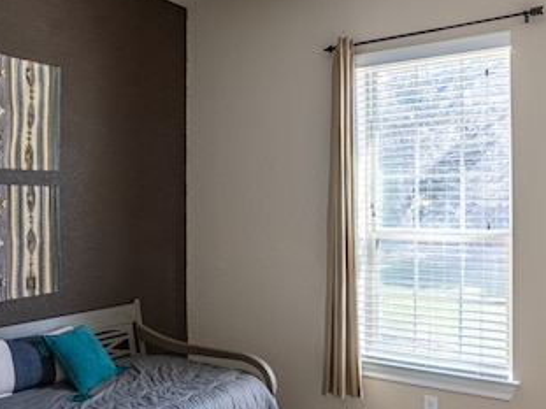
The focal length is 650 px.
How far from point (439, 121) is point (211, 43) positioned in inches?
67.5

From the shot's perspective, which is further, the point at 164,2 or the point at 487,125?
the point at 164,2

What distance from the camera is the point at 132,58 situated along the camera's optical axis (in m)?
4.18

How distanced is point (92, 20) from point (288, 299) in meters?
2.03

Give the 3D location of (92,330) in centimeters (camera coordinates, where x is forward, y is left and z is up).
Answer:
(377, 106, -74)

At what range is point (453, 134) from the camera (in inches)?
138

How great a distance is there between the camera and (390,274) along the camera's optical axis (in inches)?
146

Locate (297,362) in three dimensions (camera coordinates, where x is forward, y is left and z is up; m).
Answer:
(4.04, -0.15, -1.00)

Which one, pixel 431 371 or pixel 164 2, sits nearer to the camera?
pixel 431 371

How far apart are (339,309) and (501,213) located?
3.38 ft

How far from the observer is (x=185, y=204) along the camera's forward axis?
457 cm

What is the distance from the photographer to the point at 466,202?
3455 mm

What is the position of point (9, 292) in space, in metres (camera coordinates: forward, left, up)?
(3.38, 1.38, -0.46)

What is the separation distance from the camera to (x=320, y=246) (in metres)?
3.95

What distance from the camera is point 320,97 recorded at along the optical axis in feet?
13.0

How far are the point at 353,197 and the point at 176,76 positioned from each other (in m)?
1.59

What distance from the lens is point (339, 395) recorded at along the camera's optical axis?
3752 mm

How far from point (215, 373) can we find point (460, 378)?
133 cm

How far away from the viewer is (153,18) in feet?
14.3

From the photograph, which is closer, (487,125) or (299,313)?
(487,125)

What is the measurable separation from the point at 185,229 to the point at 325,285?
3.88 feet
